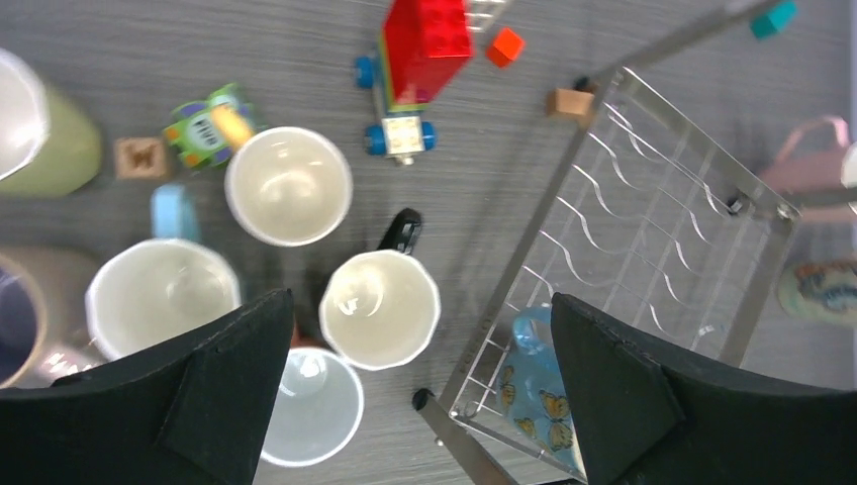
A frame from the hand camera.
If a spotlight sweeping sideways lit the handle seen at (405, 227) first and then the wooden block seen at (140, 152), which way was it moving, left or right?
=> Left.
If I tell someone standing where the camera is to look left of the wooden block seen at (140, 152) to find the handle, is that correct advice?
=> No.
